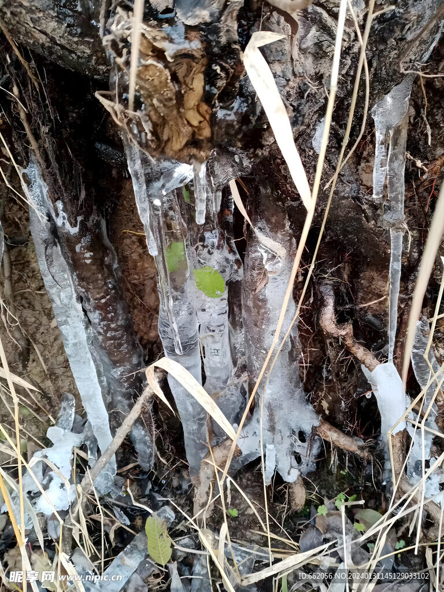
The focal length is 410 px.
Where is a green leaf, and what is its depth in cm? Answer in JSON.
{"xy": [158, 540], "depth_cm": 37.3}
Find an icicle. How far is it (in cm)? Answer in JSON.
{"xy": [395, 218], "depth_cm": 31.4}
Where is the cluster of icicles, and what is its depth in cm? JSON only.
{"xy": [219, 309], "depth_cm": 36.3}
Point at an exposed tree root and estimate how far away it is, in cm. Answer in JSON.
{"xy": [342, 329], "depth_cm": 36.2}
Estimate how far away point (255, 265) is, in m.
0.338
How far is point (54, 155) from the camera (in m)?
0.313
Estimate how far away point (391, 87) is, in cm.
27.0
